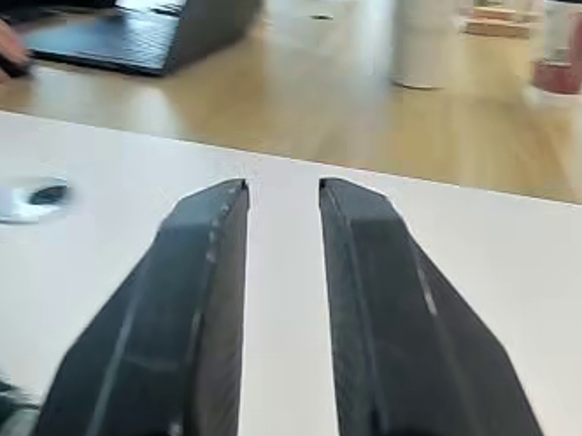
### how much farther is the wooden desk at pixel (440, 118) compared to pixel (525, 165)
98 mm

### How far back from the lens is pixel (407, 121)?
550 mm

### Depth estimate for pixel (418, 49), please.
624 mm

### Please report the distance between the lens and pixel (409, 281).
67 mm

### In this picture, how far from the camera is pixel (574, 74)?
586 mm

### Given pixel (209, 235) and pixel (63, 86), return the one closer to the camera.
pixel (209, 235)

